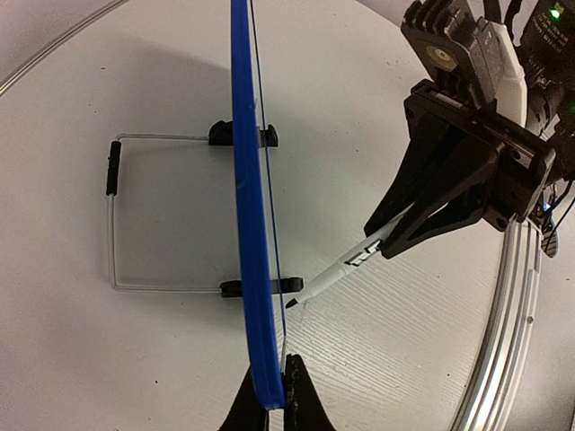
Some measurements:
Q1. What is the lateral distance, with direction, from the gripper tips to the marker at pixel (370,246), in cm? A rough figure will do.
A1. right 5

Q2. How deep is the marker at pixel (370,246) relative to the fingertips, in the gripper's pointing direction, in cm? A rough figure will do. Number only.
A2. 7

